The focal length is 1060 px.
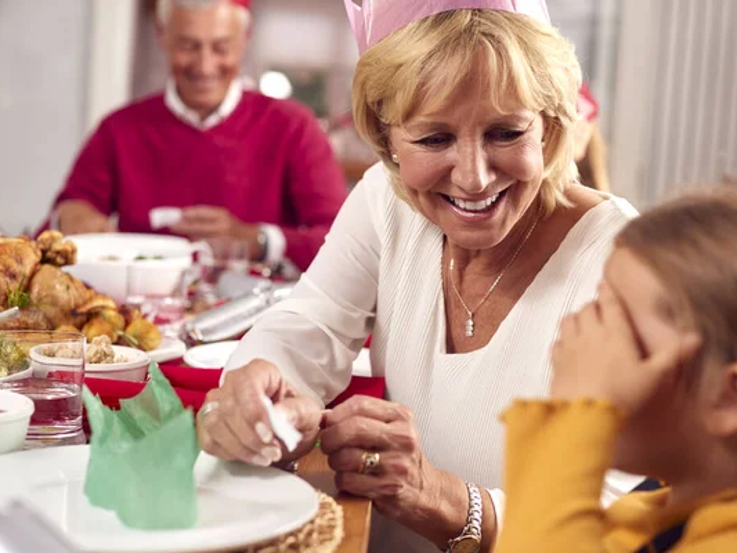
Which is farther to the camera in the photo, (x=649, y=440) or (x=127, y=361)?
(x=127, y=361)

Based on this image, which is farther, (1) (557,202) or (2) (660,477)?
(1) (557,202)

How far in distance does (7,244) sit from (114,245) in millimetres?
645

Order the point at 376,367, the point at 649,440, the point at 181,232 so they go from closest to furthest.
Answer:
the point at 649,440 → the point at 376,367 → the point at 181,232

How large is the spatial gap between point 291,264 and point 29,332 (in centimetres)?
163

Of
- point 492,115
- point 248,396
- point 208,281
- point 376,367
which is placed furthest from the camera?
point 208,281

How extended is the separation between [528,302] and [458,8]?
15.1 inches

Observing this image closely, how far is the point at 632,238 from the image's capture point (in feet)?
2.74

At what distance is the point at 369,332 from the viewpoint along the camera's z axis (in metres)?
1.58

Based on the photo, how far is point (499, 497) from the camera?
1.19 meters

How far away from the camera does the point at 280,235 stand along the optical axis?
295 cm

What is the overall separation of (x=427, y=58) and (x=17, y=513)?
0.77 meters

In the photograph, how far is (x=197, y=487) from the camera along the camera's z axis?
976mm

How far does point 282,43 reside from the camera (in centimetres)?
511

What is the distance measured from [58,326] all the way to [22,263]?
10 cm

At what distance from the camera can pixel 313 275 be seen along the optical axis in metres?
1.55

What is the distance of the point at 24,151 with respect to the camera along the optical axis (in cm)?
446

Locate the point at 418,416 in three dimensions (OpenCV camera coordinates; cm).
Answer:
(7, 19, 142)

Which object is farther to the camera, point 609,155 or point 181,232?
point 609,155

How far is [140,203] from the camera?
3.29 metres

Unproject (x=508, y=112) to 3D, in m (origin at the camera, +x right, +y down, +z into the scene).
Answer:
(0.17, -0.20, 1.31)

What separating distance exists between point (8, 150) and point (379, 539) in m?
3.61

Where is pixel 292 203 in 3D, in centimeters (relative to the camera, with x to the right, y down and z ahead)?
(-24, -23, 339)
